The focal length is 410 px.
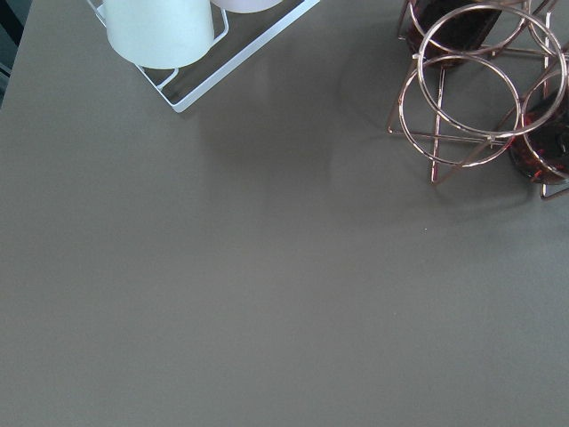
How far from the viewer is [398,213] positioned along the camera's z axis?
0.384 metres

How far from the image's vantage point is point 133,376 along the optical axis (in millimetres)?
383

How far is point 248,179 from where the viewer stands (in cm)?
40.1

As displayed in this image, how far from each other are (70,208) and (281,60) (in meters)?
0.257

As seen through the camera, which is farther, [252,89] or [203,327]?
[252,89]

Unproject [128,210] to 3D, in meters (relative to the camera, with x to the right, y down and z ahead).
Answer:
(-0.154, -0.005, 0.407)

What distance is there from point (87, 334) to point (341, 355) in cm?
24.0

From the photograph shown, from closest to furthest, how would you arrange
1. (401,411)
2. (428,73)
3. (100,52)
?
(401,411) < (428,73) < (100,52)

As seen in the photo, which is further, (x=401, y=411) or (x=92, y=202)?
(x=92, y=202)

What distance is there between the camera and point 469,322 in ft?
1.197

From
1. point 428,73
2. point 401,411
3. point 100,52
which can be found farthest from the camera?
point 100,52

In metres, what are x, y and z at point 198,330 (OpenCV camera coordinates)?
(-0.080, 0.106, 0.384)

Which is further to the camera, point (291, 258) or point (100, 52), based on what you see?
point (100, 52)

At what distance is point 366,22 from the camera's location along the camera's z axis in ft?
1.352

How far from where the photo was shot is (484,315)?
0.364 meters

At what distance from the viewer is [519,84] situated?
1.283 ft

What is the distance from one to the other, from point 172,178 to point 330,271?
17.9 cm

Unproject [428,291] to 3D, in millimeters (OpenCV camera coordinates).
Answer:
(129, 68, 372)

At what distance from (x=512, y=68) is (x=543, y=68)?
0.093ft

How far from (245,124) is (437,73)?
0.193 m

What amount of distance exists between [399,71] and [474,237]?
17.4 centimetres

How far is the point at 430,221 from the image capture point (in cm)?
38.0

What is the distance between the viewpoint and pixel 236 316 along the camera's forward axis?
0.383 meters
